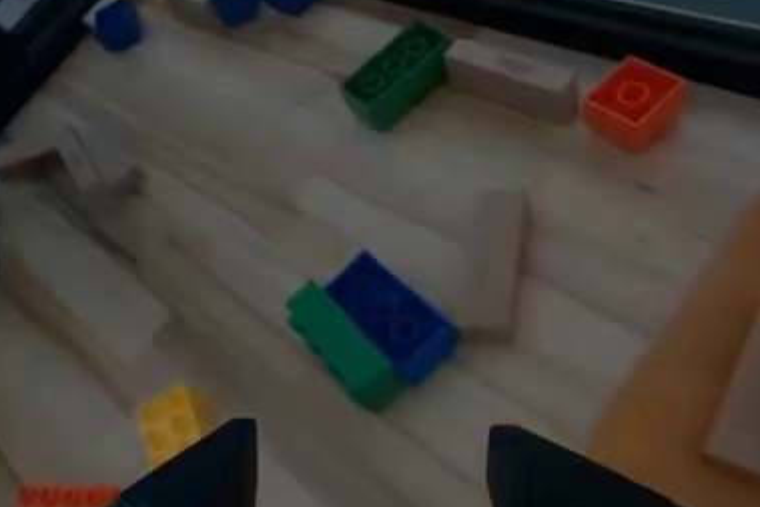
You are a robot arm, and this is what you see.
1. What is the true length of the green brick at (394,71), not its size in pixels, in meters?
approx. 0.070 m
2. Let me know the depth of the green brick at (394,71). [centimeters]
approx. 37.4 cm
